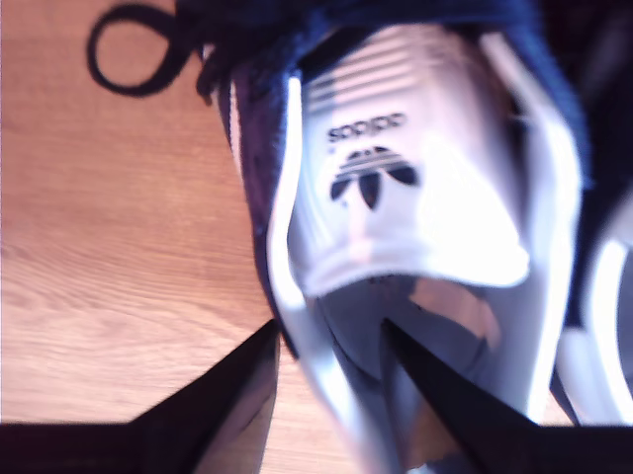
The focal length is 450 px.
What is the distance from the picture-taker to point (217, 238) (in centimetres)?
19.1

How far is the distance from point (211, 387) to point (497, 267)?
65 mm

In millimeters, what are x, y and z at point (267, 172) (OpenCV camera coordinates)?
(-12, -15, 100)

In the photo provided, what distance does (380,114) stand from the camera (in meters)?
0.10

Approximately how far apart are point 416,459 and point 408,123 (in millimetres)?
73

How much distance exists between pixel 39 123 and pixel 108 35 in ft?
0.15

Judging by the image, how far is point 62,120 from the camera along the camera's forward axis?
7.08 inches

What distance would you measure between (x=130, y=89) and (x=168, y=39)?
2.5 cm

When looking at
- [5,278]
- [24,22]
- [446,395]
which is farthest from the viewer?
[5,278]

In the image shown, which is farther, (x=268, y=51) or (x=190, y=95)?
(x=190, y=95)

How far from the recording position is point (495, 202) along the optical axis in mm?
97

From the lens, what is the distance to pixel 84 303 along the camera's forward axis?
205mm

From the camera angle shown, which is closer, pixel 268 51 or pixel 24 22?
pixel 268 51

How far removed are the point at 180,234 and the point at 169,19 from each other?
0.273ft

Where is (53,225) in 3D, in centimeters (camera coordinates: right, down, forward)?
(-11.5, -0.5, 19.4)

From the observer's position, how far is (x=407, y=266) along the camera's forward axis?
9.8 cm

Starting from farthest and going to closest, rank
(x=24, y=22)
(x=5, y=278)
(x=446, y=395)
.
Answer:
(x=5, y=278) → (x=24, y=22) → (x=446, y=395)

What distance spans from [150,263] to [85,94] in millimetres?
72

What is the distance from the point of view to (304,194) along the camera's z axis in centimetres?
10.6

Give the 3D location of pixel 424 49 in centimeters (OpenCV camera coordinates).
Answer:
(2.2, -4.0, 9.6)

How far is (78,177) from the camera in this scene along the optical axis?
0.612 feet

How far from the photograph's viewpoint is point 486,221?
0.10 metres
